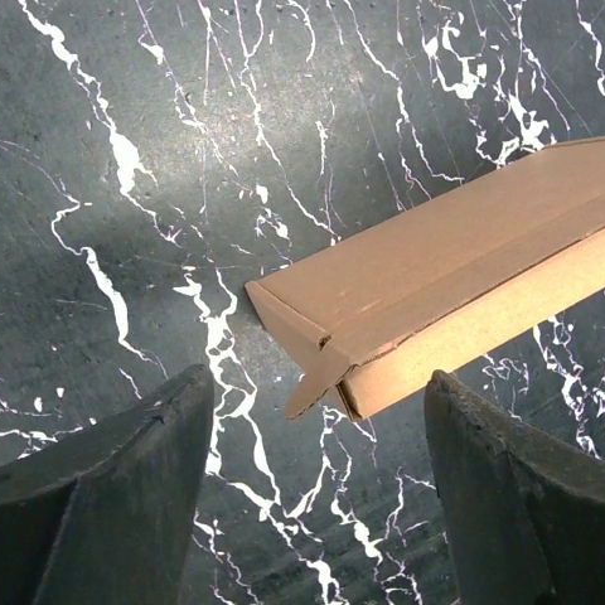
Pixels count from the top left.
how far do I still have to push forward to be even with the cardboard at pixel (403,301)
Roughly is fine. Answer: Estimated 0.04 meters.
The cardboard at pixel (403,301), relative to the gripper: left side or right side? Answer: I'd say right.
